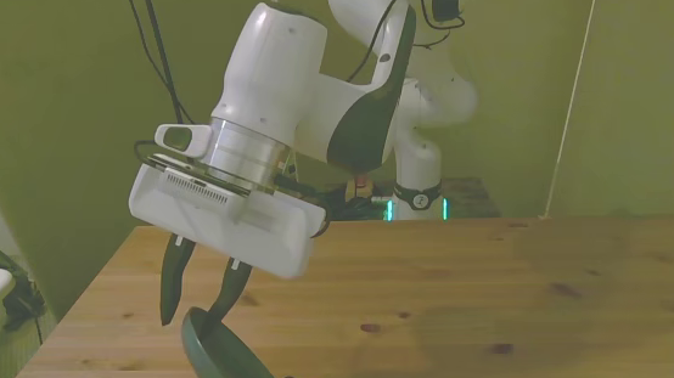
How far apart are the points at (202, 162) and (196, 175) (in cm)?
2.5
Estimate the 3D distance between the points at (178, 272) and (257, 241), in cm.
10.0
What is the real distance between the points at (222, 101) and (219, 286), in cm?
18.4
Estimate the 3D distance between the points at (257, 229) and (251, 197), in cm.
3.2
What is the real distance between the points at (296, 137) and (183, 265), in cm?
18.8
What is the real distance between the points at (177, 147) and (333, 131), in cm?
16.3
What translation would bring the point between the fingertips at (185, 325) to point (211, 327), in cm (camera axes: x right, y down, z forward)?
3.3, 0.0, -1.8
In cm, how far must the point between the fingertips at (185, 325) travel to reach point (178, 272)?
5.8
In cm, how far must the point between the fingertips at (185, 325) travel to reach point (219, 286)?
6.5
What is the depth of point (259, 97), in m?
0.446
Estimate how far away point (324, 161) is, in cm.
55.4
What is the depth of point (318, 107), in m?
0.517
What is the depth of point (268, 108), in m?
0.450
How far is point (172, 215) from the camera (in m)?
0.492
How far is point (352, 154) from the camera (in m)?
0.521
